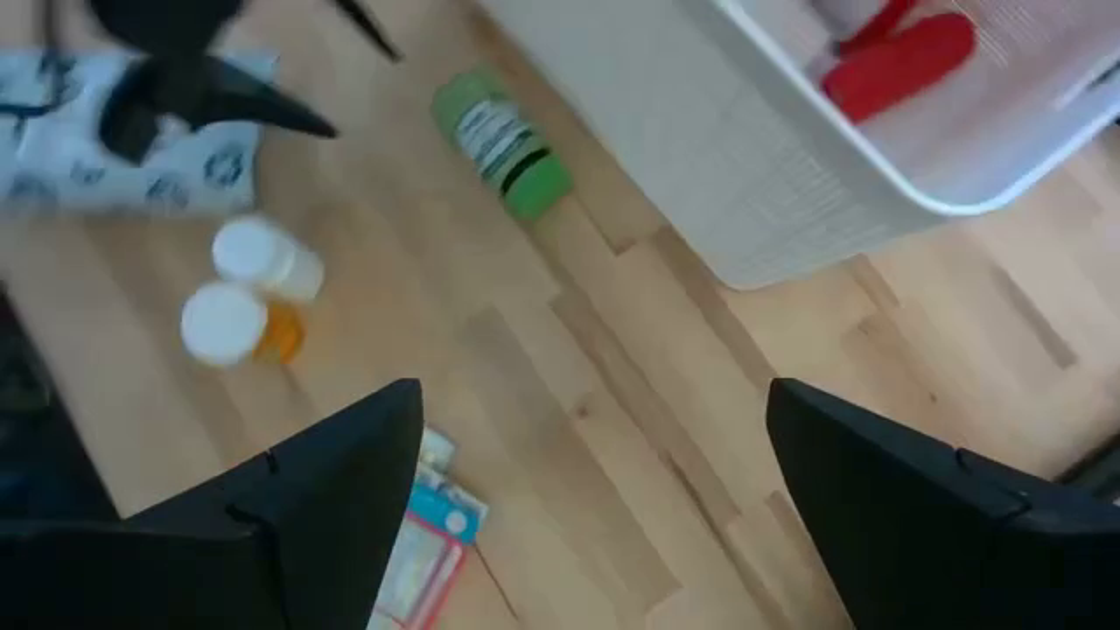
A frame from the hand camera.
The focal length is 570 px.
| object length the green bottle near x=503, y=144 (centimetres) | 10.2 |
| the green bottle near x=503, y=144 width, estimated (centimetres) | 4.2 |
| the green bottle near x=503, y=144 camera range (centimetres) | 34.5 |
